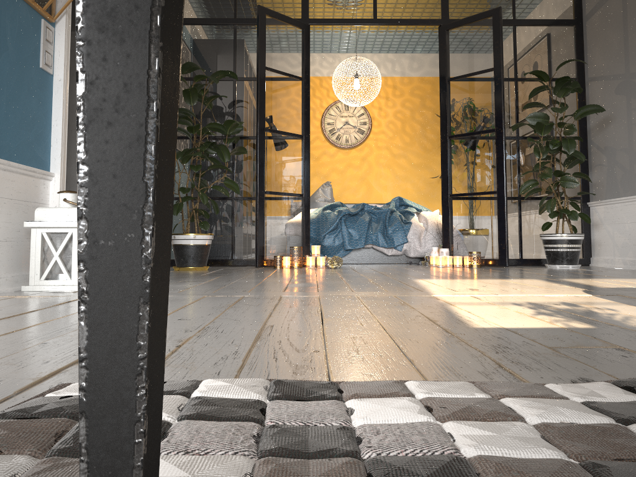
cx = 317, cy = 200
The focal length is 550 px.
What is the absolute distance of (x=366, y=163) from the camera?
7.90m

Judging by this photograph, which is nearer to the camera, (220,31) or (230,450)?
(230,450)

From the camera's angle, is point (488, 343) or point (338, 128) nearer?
point (488, 343)

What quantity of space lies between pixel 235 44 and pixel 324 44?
263 cm

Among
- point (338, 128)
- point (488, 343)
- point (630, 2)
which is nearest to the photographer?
point (488, 343)

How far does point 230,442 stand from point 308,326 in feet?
3.07

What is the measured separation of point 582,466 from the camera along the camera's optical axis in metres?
0.50

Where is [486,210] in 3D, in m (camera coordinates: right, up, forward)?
(1.50, -0.09, 4.90)

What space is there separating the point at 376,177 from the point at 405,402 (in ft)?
23.8

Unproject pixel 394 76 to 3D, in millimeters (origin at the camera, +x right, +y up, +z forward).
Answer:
(1117, 1818, 8001)

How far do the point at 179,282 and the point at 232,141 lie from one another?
229 cm

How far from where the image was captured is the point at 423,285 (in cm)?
288

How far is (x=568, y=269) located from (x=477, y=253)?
2.35 feet

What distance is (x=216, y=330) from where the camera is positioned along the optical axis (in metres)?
1.41

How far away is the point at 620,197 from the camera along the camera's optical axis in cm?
469

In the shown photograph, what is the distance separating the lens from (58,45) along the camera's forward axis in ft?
9.84

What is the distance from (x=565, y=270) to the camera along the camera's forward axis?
4.32 meters

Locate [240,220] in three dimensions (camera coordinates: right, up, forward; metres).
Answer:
(-0.73, -0.18, 5.17)

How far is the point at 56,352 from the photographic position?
1113 mm

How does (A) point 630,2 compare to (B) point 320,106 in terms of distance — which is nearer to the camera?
(A) point 630,2

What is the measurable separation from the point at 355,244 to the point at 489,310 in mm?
3681

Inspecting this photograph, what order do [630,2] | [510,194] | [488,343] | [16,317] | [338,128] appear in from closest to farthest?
[488,343] → [16,317] → [630,2] → [510,194] → [338,128]

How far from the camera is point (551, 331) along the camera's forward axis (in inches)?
54.7
